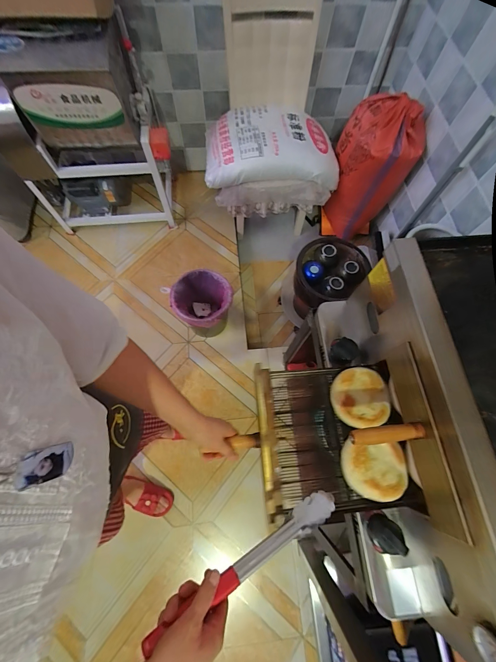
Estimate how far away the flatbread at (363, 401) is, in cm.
57.5
